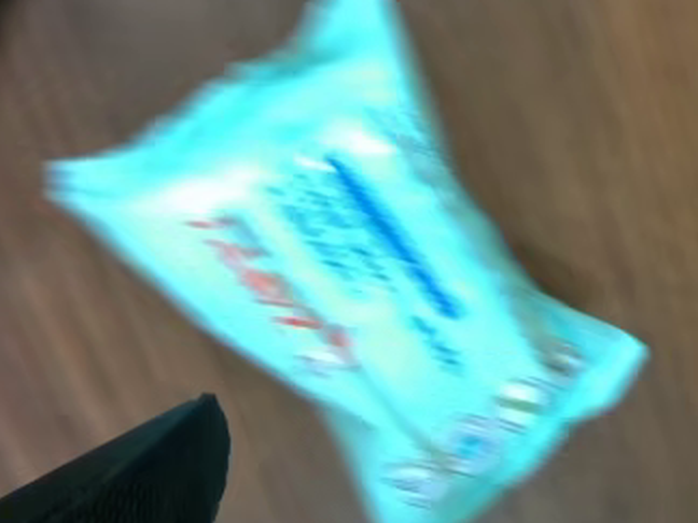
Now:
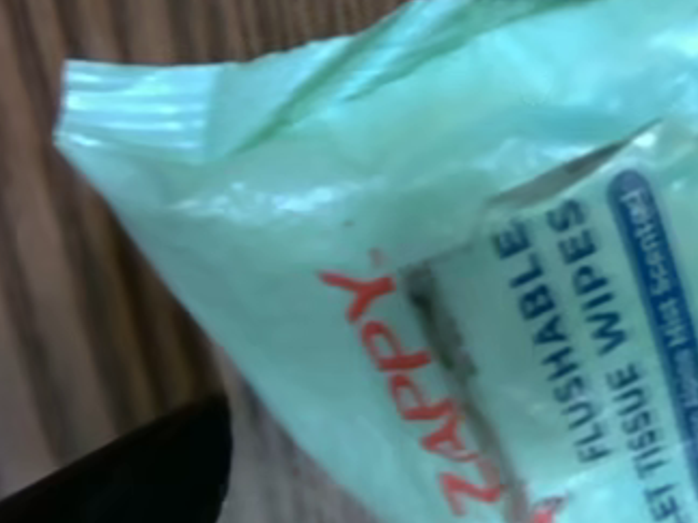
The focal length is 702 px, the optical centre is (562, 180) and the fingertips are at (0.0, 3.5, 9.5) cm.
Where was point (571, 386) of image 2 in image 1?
[330, 257]
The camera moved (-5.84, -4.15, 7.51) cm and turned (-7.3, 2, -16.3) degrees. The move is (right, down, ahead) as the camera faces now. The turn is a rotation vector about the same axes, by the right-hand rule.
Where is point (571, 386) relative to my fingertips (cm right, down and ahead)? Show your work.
Same point in image 1: (330, 257)
Lens distortion: small
Corrected for the turn = (330, 257) rotated by (7.3, -2, 16.3) degrees = (303, 96)
Disparity in y = 96 − 386 = -290 px
Pixels from centre = 96 − 180 = -84 px
Depth = (focal length × move down − pixels from centre × move ahead) / disparity = (702 × (-4.15) − (-84) × 7.51) / (-290) = (-2913.3 − (-630.84)) / (-290) = -2282.46 / (-290) = 7.9 cm
Right of the camera = (x − centre x) × depth / focal length = (571 − 562) × 7.9 / 702 = 0.1 cm
Down from the camera = (y − centre y) × depth / focal length = (386 − 180) × 7.9 / 702 = 2.3 cm
From the fingertips = (right, down, depth) − fingertips = (0.1, 2.3, 7.9) − (0.0, 3.5, 9.5) = (0.1, -1.2, -1.6) cm
Would closing now pinch that exact spot? maybe
